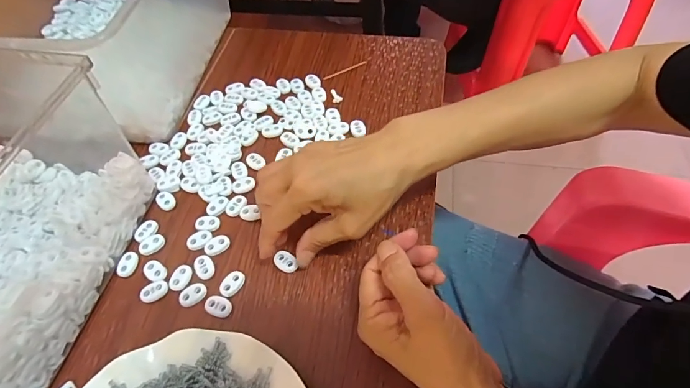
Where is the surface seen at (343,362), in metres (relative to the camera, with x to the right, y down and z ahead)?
(-0.001, 0.126, 0.281)

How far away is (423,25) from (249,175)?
40.40 inches

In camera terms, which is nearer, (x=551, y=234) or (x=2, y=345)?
(x=2, y=345)

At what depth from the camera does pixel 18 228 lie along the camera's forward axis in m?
0.351

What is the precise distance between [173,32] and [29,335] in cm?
37.9

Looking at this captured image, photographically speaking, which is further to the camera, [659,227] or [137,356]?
[659,227]

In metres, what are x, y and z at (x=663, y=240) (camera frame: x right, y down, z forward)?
(0.337, 0.050, 0.399)

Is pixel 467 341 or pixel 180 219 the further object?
pixel 180 219

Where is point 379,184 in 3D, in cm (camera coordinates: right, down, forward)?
(2.5, -0.7, 27.8)

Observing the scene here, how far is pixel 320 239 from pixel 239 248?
8.6cm

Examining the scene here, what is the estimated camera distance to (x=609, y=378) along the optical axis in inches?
13.74

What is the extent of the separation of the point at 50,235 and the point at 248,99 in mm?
236

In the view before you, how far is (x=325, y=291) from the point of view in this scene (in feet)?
1.029

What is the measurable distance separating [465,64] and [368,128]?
0.678m

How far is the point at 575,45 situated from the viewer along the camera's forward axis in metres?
1.148

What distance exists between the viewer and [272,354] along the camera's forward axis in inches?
10.55

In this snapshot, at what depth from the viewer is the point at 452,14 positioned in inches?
33.85

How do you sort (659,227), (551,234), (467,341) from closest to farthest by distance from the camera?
1. (467,341)
2. (659,227)
3. (551,234)

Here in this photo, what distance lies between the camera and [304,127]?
403 mm

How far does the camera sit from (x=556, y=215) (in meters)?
0.437

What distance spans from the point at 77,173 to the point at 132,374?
0.223 metres

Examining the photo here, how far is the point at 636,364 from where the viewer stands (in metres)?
0.347

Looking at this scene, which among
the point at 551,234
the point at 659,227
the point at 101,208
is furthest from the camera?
the point at 551,234
